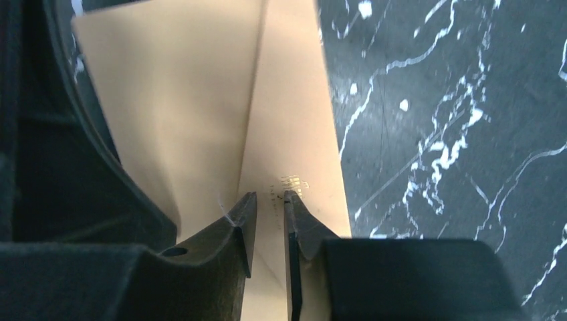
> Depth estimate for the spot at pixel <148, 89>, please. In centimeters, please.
13.8 cm
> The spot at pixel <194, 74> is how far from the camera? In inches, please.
5.3 in
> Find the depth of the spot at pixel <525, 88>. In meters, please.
0.142 m
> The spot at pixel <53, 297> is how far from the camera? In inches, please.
1.2 in
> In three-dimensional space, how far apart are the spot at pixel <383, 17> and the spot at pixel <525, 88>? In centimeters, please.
8.0 cm
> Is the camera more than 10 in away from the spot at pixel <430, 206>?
no
